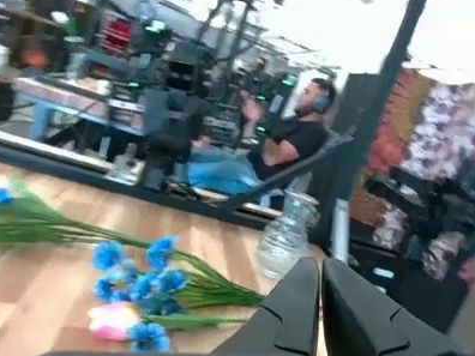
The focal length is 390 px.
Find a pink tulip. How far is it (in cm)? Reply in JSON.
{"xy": [114, 317], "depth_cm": 36.7}
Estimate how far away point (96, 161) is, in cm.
79.1
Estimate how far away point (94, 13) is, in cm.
339.9
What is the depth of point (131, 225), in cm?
60.7
